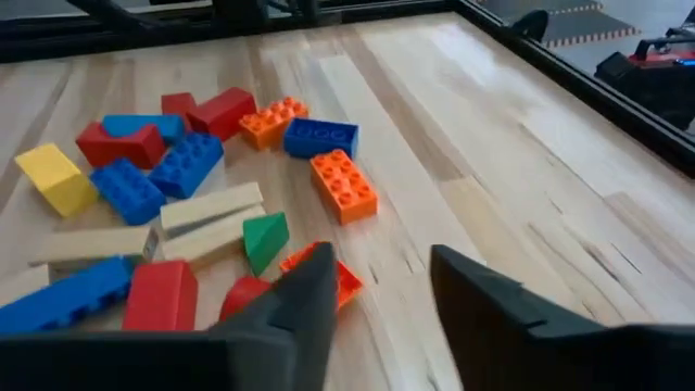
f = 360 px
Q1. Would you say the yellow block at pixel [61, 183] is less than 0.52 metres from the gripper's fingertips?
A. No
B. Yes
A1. B.

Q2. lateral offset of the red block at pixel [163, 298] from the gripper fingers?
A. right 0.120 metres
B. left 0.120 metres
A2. B.

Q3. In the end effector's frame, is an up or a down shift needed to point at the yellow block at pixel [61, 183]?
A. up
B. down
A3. B.

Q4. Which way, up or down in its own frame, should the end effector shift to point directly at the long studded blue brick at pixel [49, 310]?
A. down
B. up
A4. A.

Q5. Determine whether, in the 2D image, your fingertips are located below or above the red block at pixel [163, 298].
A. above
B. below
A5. A.

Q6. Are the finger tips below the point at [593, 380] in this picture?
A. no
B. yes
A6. A.

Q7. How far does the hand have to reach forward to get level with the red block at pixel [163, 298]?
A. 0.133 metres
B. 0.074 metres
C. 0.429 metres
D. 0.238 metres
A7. B.

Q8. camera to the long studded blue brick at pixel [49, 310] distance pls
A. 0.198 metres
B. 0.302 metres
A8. A.

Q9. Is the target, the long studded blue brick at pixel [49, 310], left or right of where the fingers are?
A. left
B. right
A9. A.

